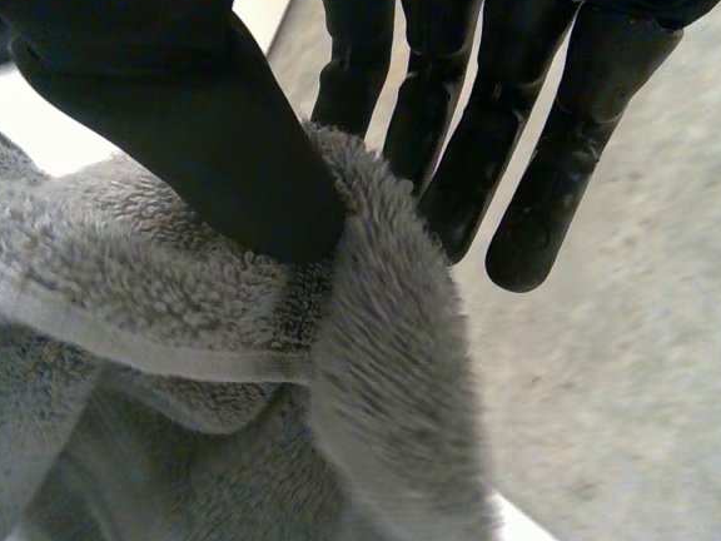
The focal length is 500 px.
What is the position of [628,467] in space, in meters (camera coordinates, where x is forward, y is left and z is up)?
(0.553, -0.308, -0.226)

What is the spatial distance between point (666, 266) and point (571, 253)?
0.103 meters

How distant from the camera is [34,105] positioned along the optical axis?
67.9 cm

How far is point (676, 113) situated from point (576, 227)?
166mm

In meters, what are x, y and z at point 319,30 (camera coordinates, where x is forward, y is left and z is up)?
(0.851, 0.070, 0.412)

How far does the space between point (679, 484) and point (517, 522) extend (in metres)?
0.183

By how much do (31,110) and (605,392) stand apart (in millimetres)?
828

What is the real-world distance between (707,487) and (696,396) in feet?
0.315

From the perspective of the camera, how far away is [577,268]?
1.969 feet

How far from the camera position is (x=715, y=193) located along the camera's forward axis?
1.749ft

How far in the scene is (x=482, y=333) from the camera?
2.150 feet

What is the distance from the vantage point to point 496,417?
2.089 ft

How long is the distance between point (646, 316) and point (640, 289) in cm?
3.1

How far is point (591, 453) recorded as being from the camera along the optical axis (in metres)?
0.574

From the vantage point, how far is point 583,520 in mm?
572

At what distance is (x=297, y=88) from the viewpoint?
86.3 centimetres

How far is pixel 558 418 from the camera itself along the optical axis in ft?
1.957

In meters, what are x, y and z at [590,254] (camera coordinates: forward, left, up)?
(0.594, -0.279, 0.019)
